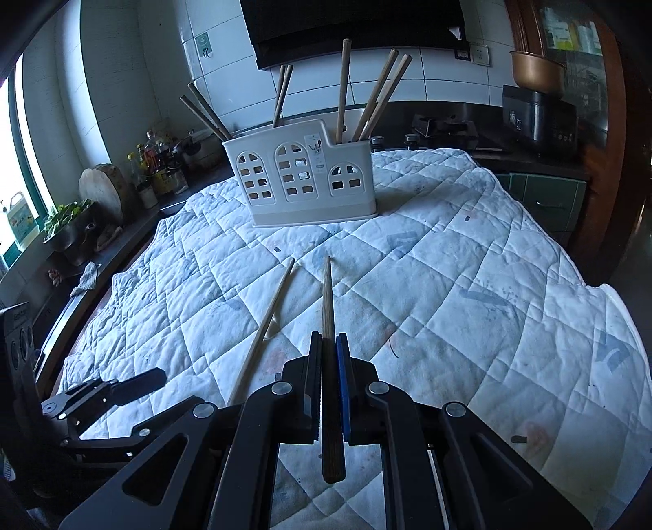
Could you estimate how far the gas stove at pixel (443, 122) is from the camera? Use a full sentence. -> From the lens, the gas stove at pixel (443, 122) is about 0.697 m away.
Depth of the white utensil holder at pixel (301, 191) from the viewer? Use a full sentence. -> In camera coordinates, the white utensil holder at pixel (301, 191) has a depth of 0.318 m.
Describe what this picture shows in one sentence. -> A black gripper reaches over a white quilted cloth in a kitchen, with thin sticks on the cloth and more standing in a white plastic basket.
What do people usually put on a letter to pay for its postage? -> A stamp
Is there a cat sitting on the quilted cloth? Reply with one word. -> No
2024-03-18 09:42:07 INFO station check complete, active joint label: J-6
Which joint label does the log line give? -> J-6
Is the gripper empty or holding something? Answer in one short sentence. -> The gripper is holding a thin stick between its fingers.
